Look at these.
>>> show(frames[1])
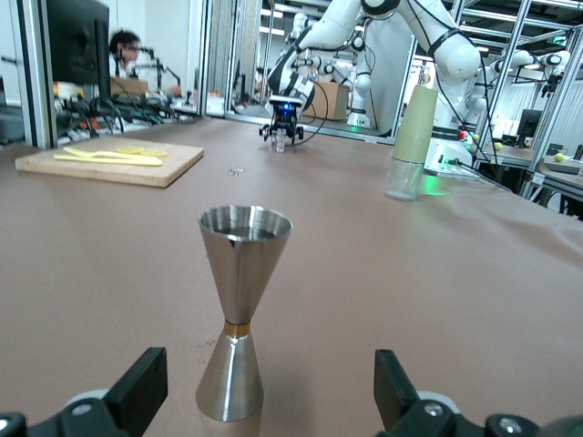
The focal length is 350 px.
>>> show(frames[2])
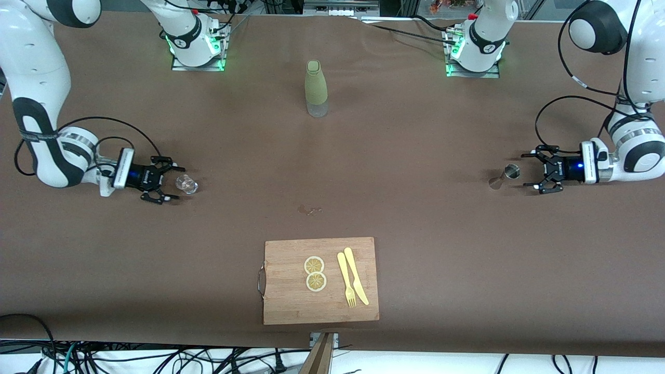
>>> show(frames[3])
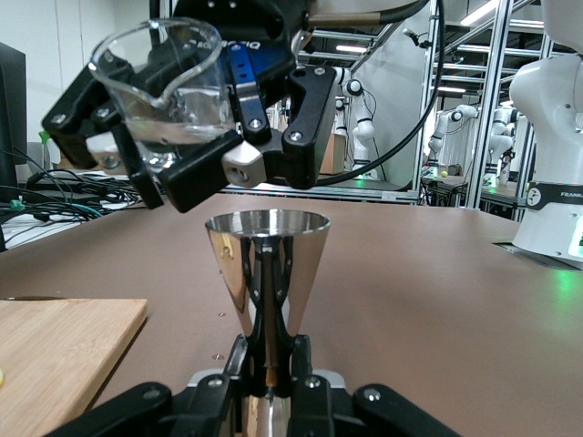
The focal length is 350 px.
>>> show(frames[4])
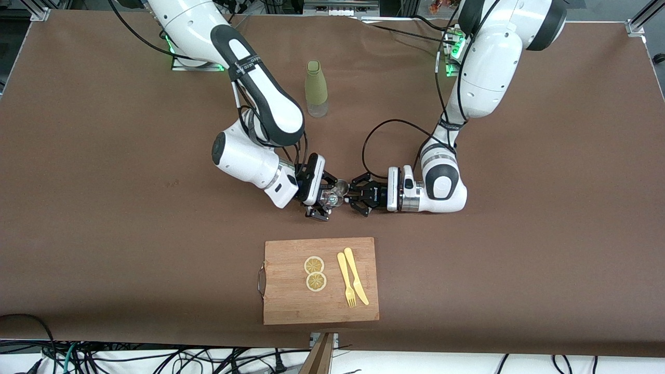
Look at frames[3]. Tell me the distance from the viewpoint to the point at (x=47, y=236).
653 millimeters
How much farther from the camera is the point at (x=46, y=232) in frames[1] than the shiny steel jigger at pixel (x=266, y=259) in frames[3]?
269 millimeters
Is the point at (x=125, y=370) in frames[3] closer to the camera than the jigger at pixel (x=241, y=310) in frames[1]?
Nope
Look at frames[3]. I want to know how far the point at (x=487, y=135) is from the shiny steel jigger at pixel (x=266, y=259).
1463 millimeters
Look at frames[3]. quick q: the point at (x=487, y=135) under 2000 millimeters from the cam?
Yep
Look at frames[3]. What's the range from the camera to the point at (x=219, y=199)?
1252 millimeters
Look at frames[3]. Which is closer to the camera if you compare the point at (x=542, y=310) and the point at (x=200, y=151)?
The point at (x=200, y=151)
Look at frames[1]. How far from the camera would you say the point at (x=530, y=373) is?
274 millimeters
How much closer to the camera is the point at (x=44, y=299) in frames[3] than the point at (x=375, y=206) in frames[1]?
322 millimeters
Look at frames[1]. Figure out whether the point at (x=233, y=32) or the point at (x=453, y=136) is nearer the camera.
The point at (x=453, y=136)
